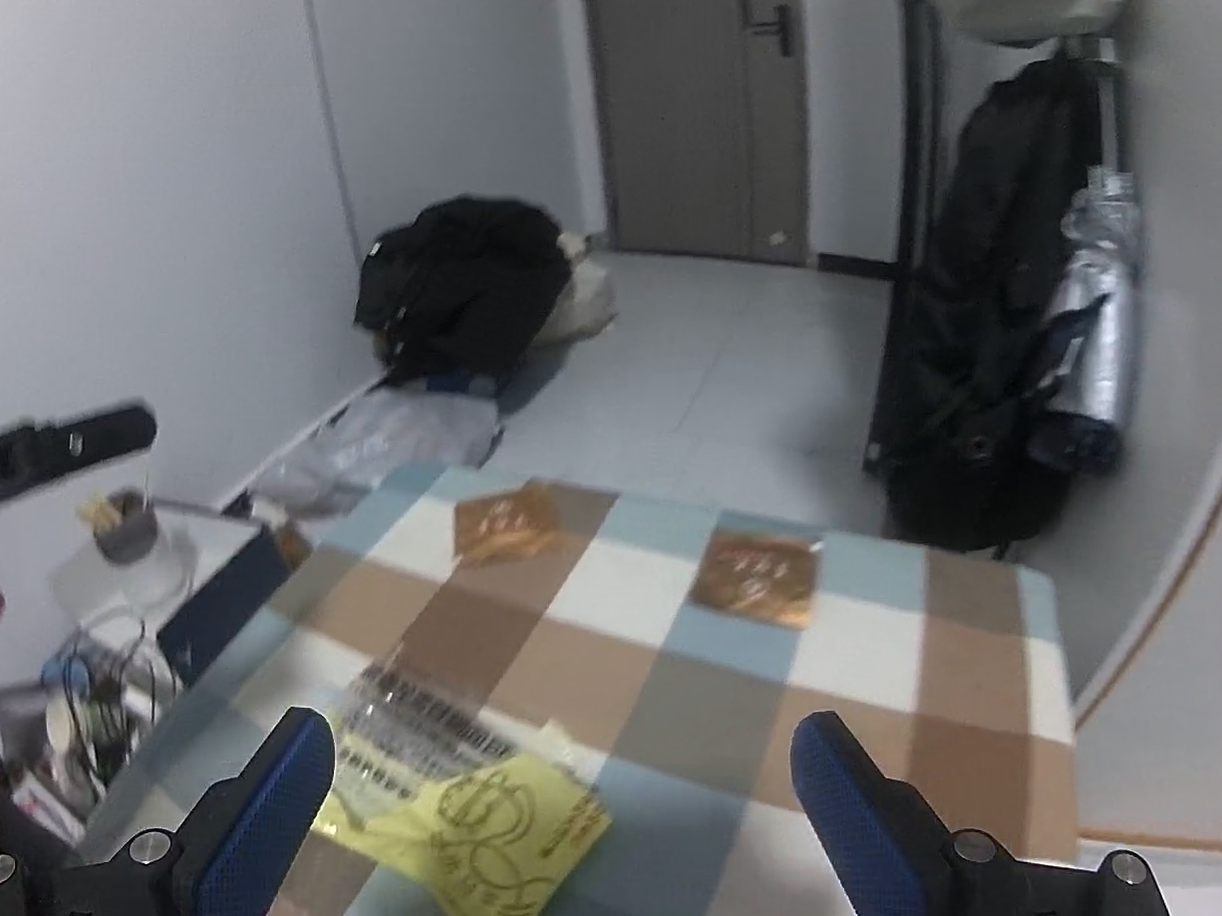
What would you say the width of the brown packet seen at (751, 575) is?
A. 4.2 cm
B. 6.1 cm

B.

Please tell me the depth of the yellow wrapper seen at (490, 840) as seen from the camera.
A. 19.8 cm
B. 38.9 cm

A.

How far away does the brown packet seen at (751, 575) sit from the point where this was shot?
A. 70.1 cm
B. 30.5 cm
C. 20.2 cm
D. 46.3 cm

B.

